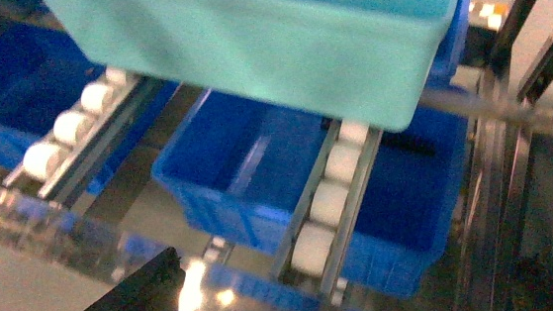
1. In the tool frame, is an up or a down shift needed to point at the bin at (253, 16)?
It's up.
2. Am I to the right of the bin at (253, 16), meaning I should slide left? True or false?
True
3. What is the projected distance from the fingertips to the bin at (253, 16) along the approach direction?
The bin at (253, 16) is 19.7 centimeters ahead.
